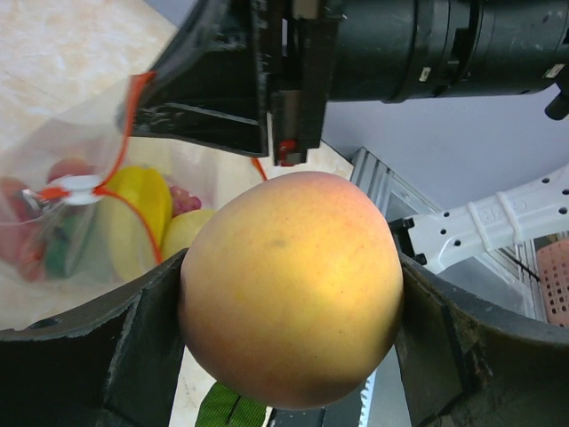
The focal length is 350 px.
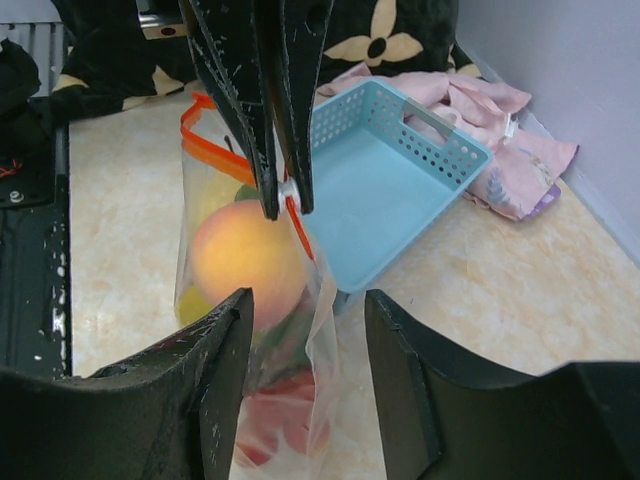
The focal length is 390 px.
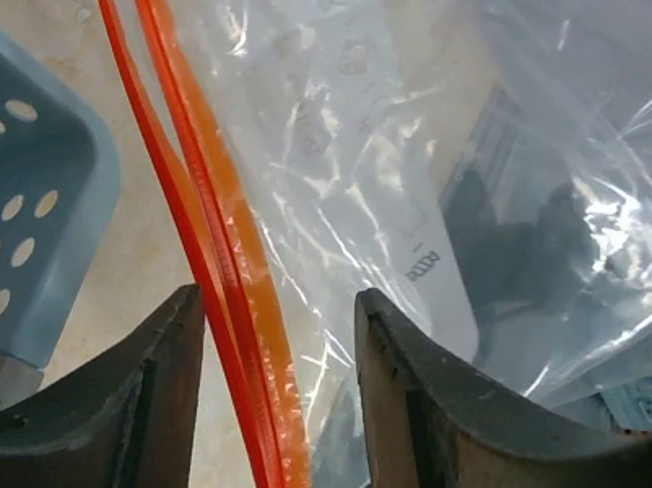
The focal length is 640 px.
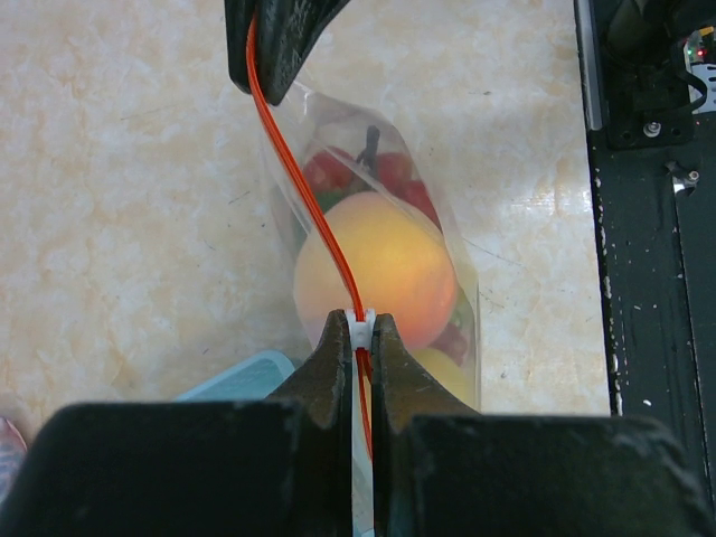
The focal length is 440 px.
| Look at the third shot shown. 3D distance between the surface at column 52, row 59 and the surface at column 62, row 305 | 5 in |
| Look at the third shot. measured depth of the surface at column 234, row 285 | 6 in |
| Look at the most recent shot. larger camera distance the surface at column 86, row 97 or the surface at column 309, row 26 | The surface at column 86, row 97 |
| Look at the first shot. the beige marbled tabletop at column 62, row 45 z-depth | 18 in |
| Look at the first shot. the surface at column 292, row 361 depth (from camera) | 4 in |
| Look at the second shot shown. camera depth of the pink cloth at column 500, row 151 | 22 in |
